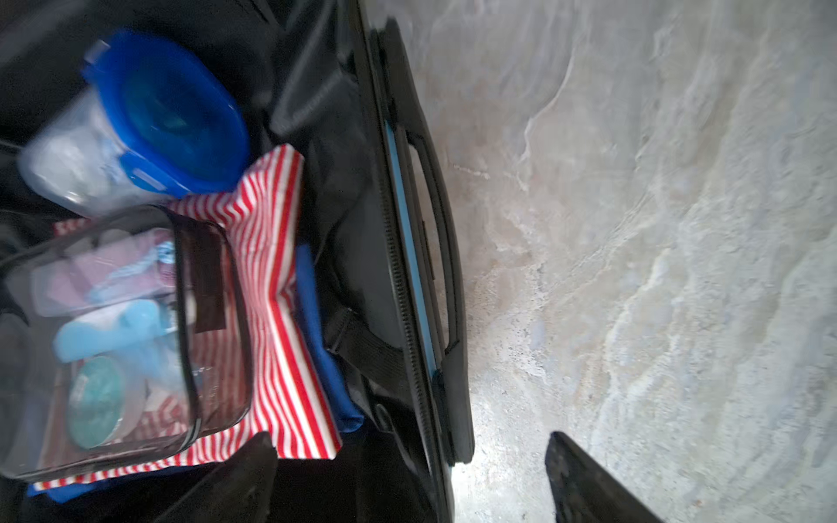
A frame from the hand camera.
Input: Not the pixel distance, the real one: how far is the red-striped cloth @ <257, 211> from the blue lid @ <175, 118>, in inches? Digits only.
Output: 2.7
Input: For a two-finger grasp, how wide is the blue lid @ <175, 118>, in inches? Digits only.
Output: 3.0
